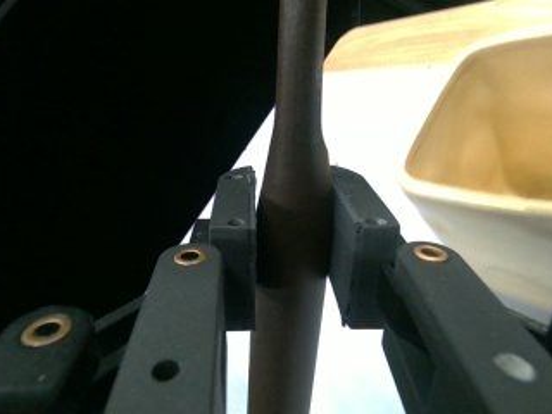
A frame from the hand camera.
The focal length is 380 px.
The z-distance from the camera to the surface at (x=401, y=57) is 0.41 meters.
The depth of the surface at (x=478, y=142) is 0.20 meters.
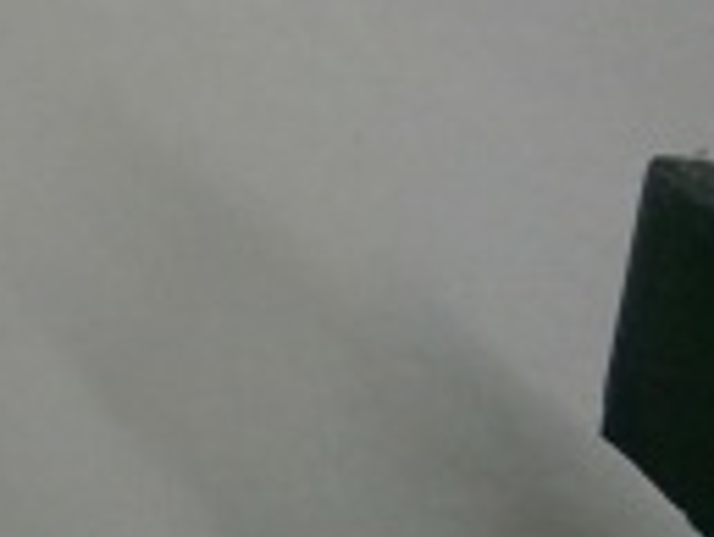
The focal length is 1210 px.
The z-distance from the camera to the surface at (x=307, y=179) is 0.15 meters.
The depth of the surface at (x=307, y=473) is 0.13 meters.
